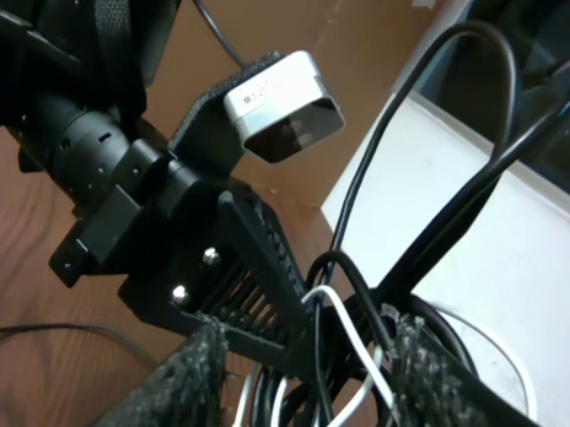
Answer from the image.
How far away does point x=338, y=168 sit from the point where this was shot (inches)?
40.3 in

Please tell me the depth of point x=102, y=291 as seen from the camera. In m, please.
0.524 m

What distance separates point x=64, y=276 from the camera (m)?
0.154 m

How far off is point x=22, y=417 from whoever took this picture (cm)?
36.7 cm

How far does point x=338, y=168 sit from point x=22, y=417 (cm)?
81.4 cm

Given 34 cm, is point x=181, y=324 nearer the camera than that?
yep

